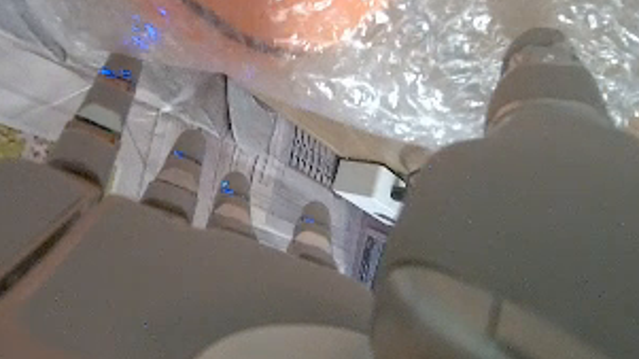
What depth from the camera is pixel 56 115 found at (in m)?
0.357

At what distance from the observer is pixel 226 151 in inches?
19.56

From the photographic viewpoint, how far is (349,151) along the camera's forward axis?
0.622 metres

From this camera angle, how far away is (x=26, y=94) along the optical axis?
34.2 centimetres

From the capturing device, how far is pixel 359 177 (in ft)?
2.080

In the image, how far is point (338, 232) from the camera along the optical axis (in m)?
0.674

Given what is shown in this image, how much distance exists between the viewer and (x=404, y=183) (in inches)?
24.91
